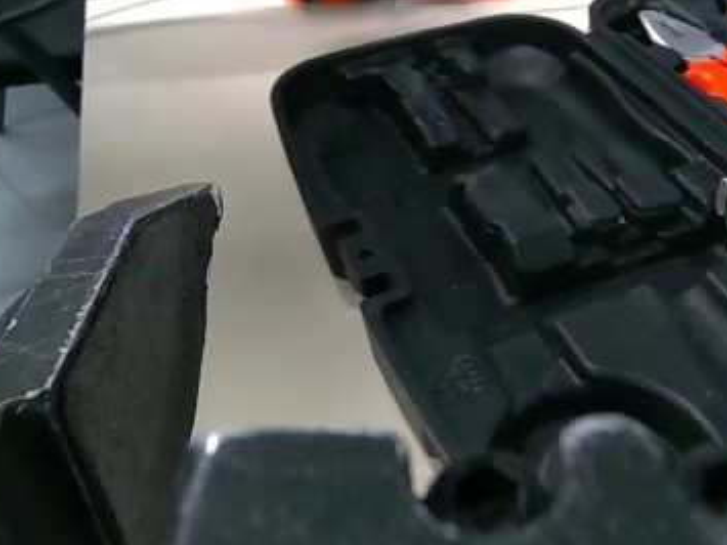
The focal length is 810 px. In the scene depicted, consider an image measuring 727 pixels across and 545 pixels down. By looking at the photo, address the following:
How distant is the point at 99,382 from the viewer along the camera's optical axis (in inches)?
2.57

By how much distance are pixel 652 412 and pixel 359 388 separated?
87mm

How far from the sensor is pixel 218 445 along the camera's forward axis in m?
0.053

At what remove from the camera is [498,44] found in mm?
359

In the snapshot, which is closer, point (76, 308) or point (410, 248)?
point (76, 308)

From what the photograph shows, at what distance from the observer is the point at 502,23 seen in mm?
355

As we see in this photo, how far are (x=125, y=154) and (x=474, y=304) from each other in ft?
0.582

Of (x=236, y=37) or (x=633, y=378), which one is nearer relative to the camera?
(x=633, y=378)

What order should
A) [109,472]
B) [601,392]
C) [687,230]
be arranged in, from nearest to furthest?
[109,472], [601,392], [687,230]

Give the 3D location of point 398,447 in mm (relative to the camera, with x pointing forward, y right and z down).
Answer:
(53, 2, 11)

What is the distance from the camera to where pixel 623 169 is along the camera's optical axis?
0.942 feet

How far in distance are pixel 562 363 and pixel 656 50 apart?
188 millimetres

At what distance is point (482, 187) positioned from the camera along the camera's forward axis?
11.31 inches

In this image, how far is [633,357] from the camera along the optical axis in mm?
226

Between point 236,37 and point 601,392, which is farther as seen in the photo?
point 236,37

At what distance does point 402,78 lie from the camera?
33.6 centimetres

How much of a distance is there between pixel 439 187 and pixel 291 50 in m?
0.149

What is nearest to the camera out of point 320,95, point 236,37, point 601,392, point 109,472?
point 109,472

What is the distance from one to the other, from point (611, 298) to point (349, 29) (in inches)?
9.44

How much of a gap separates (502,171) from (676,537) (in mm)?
258

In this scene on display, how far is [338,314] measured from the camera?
0.276 metres

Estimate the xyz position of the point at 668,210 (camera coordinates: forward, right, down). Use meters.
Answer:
(0.267, 0.103, -0.021)

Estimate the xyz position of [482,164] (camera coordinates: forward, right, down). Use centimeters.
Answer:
(30.7, 4.5, -4.2)
